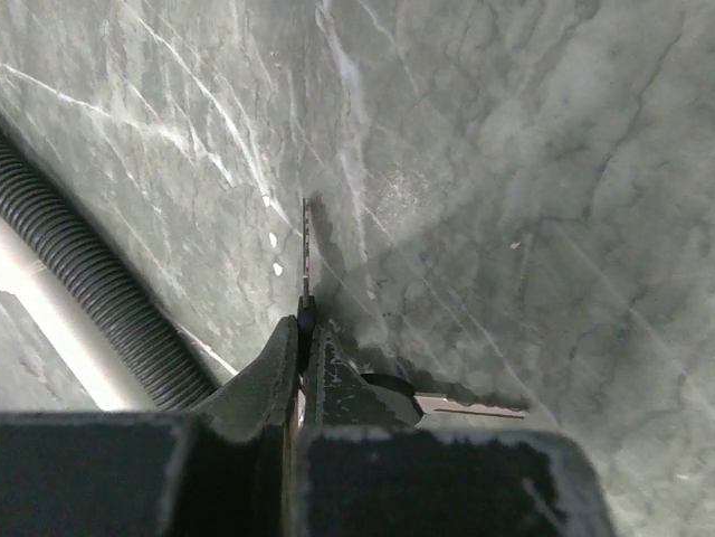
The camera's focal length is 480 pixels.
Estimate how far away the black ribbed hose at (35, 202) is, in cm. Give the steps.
Actual size: about 2.6 cm
Opposite edges: (10, 225), (54, 186)
Size in pixels = sqrt((54 - 10)^2 + (225 - 186)^2) = 59 px
Distance = focal length * actual size / size in pixels = 480 * 2.6 / 59 = 21.2 cm
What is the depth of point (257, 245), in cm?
16.1
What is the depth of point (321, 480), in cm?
3.2
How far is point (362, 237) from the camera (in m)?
0.134
